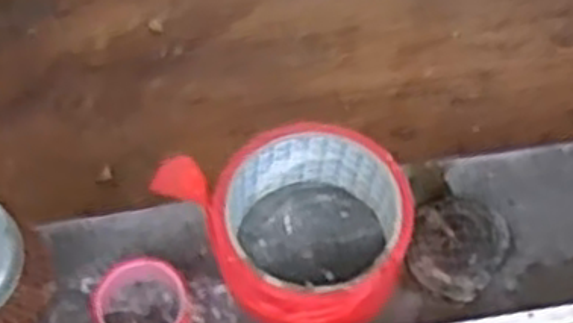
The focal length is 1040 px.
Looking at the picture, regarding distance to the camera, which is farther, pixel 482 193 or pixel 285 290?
pixel 482 193

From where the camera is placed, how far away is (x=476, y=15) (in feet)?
2.73

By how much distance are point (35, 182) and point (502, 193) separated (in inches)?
14.68

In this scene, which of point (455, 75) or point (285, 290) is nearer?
point (285, 290)

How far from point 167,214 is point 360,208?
97 millimetres

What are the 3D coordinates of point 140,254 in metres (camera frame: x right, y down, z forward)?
(-0.072, 0.046, 0.510)

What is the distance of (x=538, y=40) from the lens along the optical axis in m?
0.82

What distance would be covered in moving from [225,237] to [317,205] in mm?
73

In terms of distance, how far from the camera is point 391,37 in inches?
32.40

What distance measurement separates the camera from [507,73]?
0.81 meters

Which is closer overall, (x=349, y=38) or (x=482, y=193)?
(x=482, y=193)

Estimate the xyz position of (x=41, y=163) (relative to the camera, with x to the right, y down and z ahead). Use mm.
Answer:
(-184, 1, 767)

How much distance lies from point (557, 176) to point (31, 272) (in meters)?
0.27

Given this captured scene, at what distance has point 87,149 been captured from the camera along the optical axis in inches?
30.45

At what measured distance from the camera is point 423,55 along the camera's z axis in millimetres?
814

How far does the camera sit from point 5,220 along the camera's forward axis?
1.481ft

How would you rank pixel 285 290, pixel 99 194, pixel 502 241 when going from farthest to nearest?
pixel 99 194, pixel 502 241, pixel 285 290

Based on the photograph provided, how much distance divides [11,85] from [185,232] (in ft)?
1.11

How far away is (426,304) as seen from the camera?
0.50 meters

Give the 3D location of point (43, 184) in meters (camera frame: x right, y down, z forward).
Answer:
(-0.181, 0.017, 0.759)

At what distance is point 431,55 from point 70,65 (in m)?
0.28

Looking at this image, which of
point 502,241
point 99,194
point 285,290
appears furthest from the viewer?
point 99,194

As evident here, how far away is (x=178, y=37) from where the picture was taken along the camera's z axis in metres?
0.82
